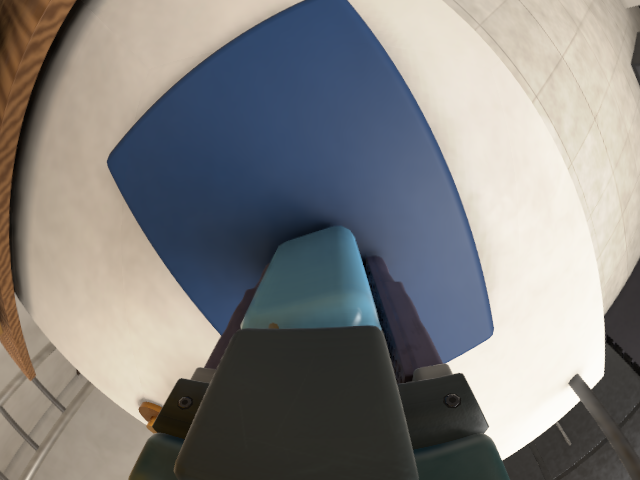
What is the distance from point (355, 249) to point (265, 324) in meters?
0.059

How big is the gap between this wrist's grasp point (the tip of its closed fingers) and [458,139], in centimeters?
15.6

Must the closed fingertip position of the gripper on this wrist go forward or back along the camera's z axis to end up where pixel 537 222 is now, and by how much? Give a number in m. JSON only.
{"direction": "forward", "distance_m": 0.034}

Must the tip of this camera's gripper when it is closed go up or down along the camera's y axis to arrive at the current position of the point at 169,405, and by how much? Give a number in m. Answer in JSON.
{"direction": "down", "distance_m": 0.023}

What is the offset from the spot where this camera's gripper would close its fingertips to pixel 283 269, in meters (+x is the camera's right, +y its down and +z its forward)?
(-0.020, -0.007, -0.056)

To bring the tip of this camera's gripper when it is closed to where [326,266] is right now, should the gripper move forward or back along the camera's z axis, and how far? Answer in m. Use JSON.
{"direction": "back", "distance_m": 0.068}

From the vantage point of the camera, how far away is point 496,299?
0.763 feet

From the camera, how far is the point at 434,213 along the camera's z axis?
0.502 ft

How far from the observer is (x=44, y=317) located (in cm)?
28.3

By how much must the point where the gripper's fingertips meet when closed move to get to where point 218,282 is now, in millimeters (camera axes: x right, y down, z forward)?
(-78, 11, 6)

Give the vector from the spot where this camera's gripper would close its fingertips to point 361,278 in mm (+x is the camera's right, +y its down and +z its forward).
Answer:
(12, -6, -77)

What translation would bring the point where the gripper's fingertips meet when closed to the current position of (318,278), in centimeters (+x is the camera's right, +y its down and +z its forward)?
(-0.4, -0.6, -7.5)

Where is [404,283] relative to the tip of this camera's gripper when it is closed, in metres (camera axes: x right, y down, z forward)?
(0.056, 0.010, 0.003)

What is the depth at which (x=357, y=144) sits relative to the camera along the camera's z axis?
0.462 ft

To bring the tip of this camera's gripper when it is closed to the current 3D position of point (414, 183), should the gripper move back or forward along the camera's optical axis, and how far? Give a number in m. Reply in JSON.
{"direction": "back", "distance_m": 0.020}

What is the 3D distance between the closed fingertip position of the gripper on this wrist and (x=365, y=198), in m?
0.054

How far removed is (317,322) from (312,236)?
0.073 meters

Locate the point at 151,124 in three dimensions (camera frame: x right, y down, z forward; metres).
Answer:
(-0.117, -0.080, 0.135)

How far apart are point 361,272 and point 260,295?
0.040 meters

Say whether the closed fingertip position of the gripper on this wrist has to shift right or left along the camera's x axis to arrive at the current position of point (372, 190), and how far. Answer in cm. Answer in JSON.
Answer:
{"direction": "right", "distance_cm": 2.9}
